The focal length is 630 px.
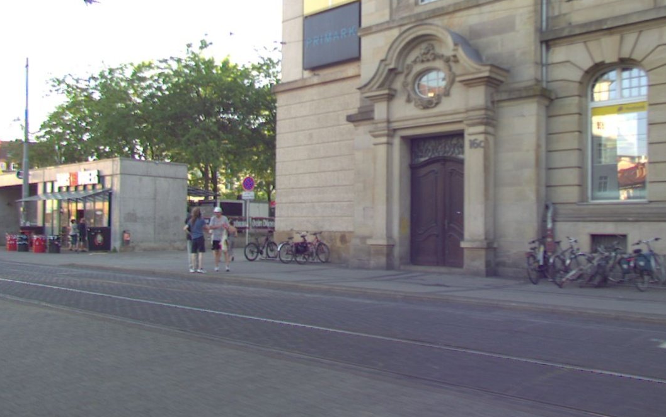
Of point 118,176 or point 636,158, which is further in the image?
point 118,176

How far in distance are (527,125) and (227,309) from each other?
983 centimetres

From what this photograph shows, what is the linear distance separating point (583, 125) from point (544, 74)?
1680 millimetres

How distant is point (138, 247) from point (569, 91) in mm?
23584

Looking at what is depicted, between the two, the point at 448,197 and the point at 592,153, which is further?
the point at 448,197

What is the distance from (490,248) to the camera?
16613 mm

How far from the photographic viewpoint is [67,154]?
152 ft

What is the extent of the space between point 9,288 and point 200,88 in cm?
2904

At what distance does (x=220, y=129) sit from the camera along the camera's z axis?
145ft

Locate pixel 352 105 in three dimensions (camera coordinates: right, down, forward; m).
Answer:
(0.73, -3.63, 22.81)

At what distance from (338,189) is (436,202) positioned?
5186 mm

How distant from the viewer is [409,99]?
1873cm

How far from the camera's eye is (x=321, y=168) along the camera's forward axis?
23.8 m

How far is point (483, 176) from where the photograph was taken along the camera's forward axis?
16.9 meters

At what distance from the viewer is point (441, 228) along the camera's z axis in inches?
741

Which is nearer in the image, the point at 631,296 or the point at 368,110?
the point at 631,296

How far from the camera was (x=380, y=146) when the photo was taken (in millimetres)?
19306

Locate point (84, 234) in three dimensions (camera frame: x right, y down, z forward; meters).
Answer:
(-13.02, 1.30, 33.39)

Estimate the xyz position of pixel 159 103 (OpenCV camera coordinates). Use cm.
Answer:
(-1116, -653, 4074)

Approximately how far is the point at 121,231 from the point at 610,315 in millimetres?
27128

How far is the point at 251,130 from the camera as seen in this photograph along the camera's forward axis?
44.0 m

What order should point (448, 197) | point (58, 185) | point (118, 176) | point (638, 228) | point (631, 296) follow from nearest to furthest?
point (631, 296) → point (638, 228) → point (448, 197) → point (118, 176) → point (58, 185)

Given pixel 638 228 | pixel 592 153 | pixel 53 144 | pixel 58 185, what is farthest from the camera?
pixel 53 144
